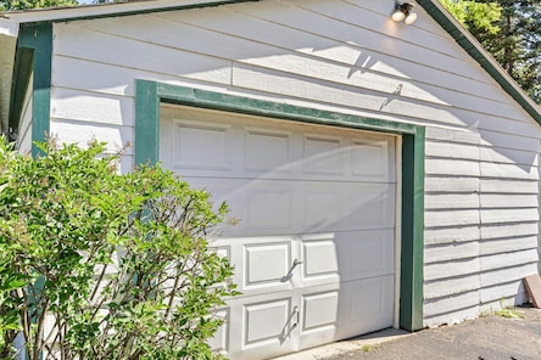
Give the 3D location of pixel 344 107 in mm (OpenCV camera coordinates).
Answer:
(692, -678, 3787)

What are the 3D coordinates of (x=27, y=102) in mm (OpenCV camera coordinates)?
(-1866, -593, 3118)

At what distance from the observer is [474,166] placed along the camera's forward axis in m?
4.81

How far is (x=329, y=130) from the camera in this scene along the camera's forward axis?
3.88 metres

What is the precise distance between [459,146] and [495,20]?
9.93 m

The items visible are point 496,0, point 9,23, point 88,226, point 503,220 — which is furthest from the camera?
point 496,0

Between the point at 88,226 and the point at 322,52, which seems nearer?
the point at 88,226

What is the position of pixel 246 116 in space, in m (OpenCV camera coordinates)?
(-0.19, -0.52, 3.32)

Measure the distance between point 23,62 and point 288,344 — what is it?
3.03m

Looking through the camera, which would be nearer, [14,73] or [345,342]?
[14,73]

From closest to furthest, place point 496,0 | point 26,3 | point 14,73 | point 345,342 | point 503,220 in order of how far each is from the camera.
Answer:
point 14,73
point 345,342
point 503,220
point 496,0
point 26,3

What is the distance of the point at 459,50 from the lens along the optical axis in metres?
4.75

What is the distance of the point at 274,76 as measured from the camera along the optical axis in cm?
336

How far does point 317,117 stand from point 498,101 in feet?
9.71

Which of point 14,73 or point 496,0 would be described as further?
point 496,0

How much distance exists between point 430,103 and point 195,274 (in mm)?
3525

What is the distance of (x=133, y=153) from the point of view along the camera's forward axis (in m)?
2.68

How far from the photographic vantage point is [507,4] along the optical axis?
13377 mm

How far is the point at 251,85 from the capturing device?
10.6 feet

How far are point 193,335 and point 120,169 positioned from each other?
1337 mm

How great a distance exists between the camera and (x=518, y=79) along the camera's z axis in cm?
1349

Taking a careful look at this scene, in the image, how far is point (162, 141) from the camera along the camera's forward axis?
2957mm

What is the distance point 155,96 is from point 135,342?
168 cm
